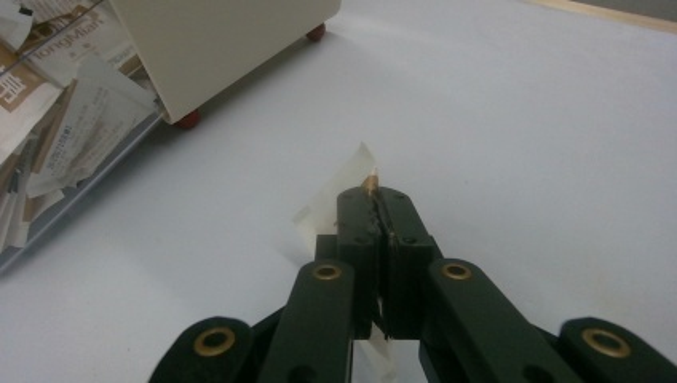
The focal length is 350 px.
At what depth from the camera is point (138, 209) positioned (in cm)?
17.4

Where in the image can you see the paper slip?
[331,198]

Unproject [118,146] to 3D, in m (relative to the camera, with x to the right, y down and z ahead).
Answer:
(-0.108, -0.022, 0.171)

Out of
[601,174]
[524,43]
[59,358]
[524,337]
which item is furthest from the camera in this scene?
[524,43]

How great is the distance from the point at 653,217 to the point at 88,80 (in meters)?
0.262

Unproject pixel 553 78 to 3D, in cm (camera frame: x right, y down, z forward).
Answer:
(14.4, -7.5, 23.1)

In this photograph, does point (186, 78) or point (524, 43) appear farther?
point (524, 43)

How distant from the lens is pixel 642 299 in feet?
0.458

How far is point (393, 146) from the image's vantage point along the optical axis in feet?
0.643

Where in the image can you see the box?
(216, 39)

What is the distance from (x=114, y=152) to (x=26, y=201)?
0.040m

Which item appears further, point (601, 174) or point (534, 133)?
point (534, 133)

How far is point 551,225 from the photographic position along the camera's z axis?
0.161 meters

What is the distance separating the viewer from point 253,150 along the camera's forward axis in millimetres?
197

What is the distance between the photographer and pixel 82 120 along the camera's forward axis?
0.150m

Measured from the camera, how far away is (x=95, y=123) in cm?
15.5

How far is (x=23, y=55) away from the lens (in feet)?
0.503

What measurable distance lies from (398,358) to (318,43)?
0.230m

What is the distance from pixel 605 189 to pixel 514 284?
0.259 feet
